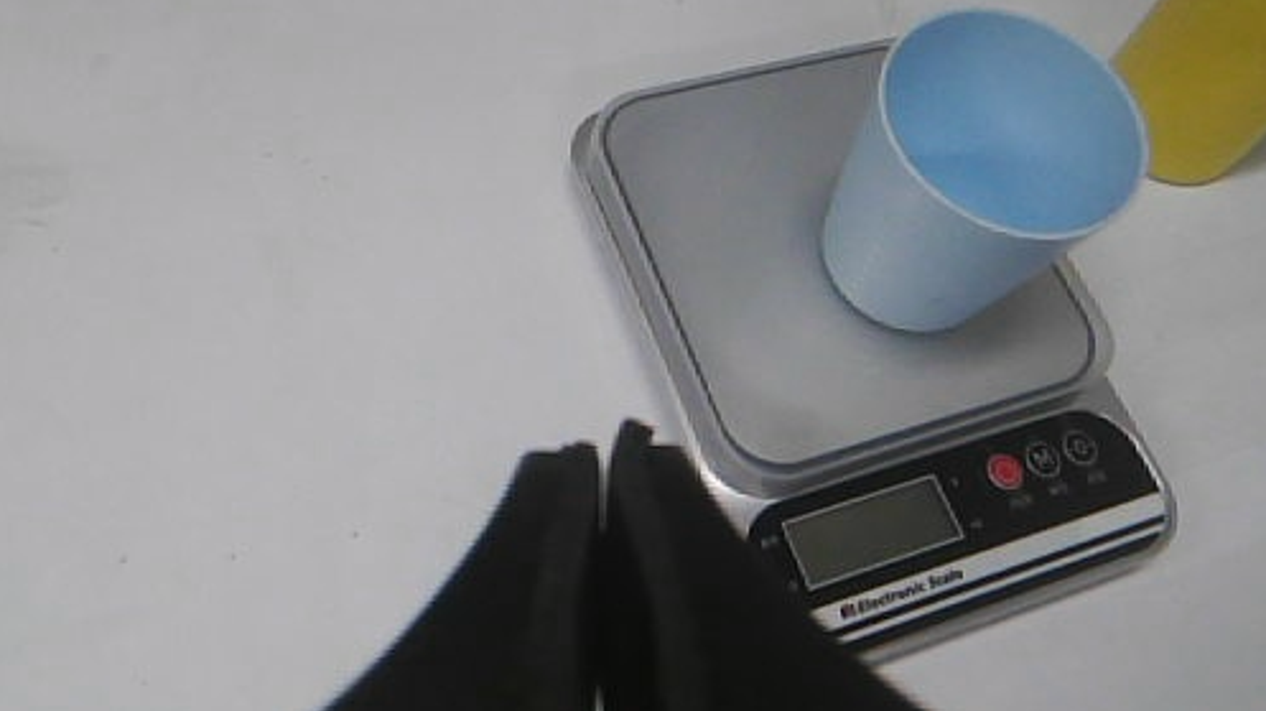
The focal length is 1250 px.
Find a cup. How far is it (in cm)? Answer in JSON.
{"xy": [997, 151], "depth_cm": 38.3}
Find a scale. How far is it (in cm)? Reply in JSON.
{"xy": [931, 482], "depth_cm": 39.1}
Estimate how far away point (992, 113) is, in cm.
37.6
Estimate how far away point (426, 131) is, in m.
0.45
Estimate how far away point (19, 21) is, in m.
0.45
